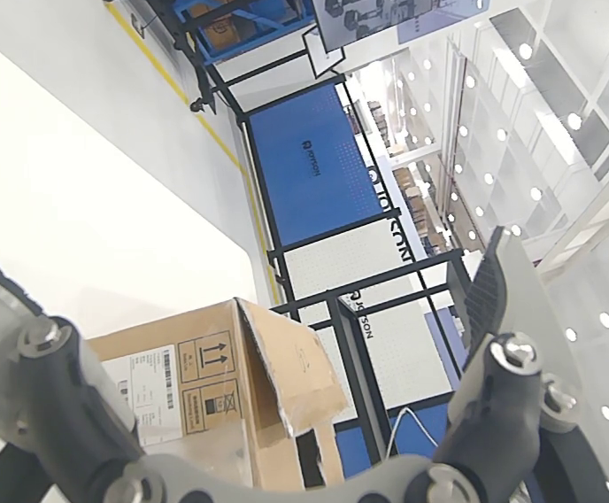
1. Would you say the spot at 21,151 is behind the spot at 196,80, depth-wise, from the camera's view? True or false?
False
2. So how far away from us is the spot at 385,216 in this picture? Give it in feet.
11.7
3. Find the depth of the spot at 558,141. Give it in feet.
15.1
